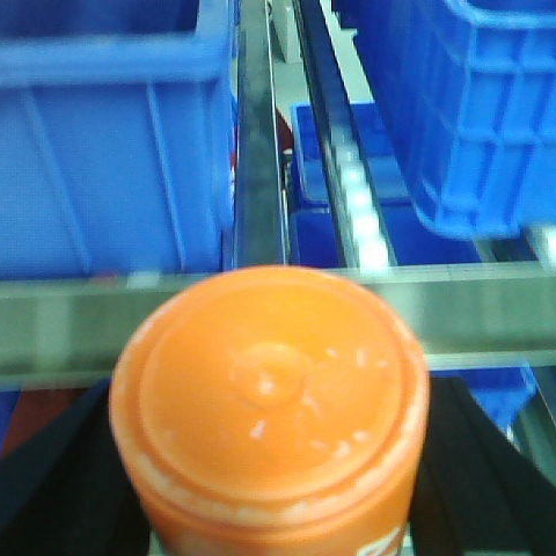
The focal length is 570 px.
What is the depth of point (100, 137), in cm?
32.8
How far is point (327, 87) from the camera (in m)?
0.642
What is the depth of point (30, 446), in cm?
8.6
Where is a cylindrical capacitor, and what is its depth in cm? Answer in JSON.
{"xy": [270, 400], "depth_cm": 8.2}
